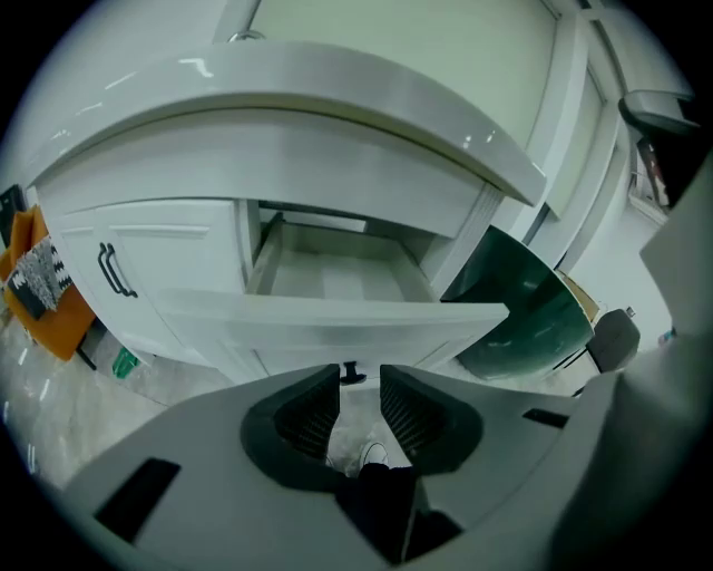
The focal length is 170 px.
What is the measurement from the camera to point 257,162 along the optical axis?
0.422 ft

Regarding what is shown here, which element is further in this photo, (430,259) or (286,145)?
(430,259)

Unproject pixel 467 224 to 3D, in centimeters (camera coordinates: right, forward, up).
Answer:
(16.1, 21.7, 8.9)

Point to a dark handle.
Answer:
[111, 271]

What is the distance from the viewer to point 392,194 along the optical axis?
17.7cm

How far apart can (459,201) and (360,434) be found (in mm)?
744

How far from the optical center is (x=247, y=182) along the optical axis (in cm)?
13.9

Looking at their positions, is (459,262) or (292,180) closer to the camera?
(292,180)

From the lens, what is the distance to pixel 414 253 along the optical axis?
334 mm

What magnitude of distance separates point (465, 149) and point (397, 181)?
0.254 feet

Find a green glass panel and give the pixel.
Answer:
(524,313)

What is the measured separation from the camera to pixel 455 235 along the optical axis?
230 mm

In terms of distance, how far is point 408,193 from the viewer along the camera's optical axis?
0.18m

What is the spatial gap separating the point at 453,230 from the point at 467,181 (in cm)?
7.2

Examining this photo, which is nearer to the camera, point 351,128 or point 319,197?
point 351,128

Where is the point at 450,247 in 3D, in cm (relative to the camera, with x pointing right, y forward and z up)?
(14.7, 24.8, 6.0)

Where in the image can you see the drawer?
(335, 280)

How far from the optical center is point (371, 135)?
12.8cm

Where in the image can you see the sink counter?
(335, 102)

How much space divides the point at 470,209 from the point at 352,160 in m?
0.18

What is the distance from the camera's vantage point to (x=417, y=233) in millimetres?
326
